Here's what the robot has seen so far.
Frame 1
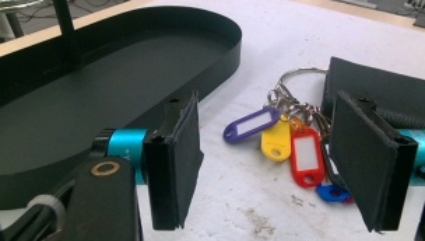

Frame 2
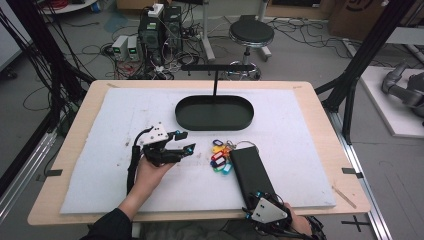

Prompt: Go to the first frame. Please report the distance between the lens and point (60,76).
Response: 0.30 metres

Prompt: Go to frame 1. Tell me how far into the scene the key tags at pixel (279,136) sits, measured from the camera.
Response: 0.22 metres

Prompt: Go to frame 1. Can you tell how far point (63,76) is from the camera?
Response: 0.31 metres

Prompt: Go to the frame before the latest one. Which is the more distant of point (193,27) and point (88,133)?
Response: point (193,27)

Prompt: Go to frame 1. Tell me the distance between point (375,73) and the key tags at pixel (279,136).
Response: 0.12 metres

